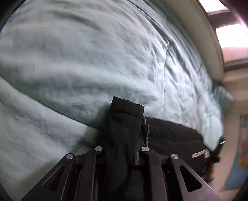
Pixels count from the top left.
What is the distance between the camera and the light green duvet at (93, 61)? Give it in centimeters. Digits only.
11
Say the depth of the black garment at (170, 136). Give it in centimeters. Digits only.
17
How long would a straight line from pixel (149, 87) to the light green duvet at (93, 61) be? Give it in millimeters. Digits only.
108
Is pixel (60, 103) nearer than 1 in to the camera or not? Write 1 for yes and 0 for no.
0
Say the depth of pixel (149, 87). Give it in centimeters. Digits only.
17
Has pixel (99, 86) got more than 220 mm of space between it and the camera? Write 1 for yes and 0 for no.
0
